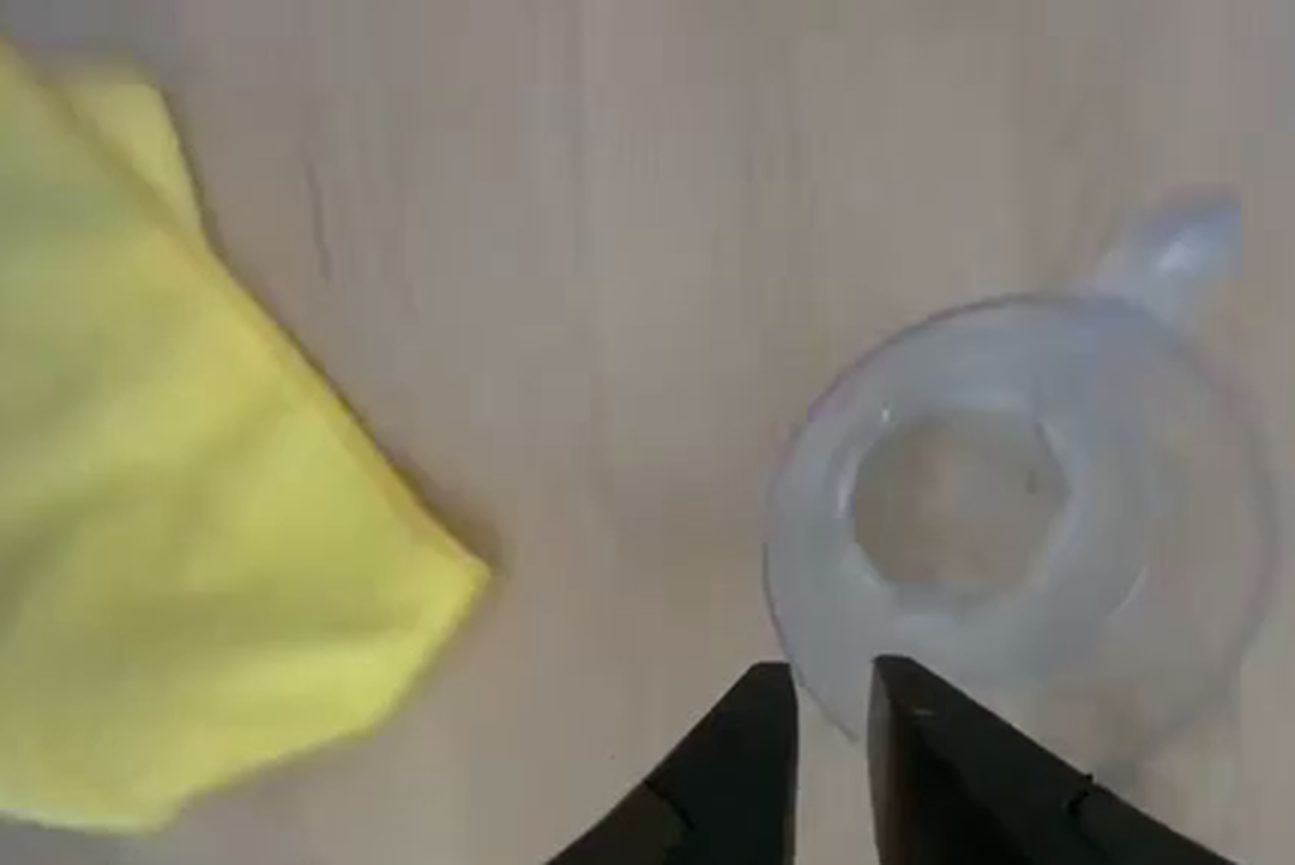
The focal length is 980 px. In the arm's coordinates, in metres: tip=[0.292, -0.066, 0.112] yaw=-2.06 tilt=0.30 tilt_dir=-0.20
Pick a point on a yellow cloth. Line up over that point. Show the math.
Yellow cloth: pixel (49, 468)
Where the gripper would land: (809, 590)
Gap right in the image ≈ -0.170 m
Gap up in the image ≈ 0.030 m
Image right, in the arm's axes = (cos(yaw), sin(yaw)) = (cos(-2.06), sin(-2.06)) = (-0.470, -0.883)
Image up, in the arm's axes = (-sin(yaw), cos(yaw)) = (0.883, -0.470)
Move = gap right × image right + gap up × image up = -0.170 × (-0.470, -0.883) + 0.030 × (0.883, -0.470) = (0.106, 0.136) m
Goal = tip + move = (0.292, -0.066) + (0.106, 0.136) = (0.398, 0.070) m
Length of the move = √(0.106² + 0.136²) = 0.172 m
Lined up to begin with (within 0.02 m)? 0.172 ≥ 0.02, so no
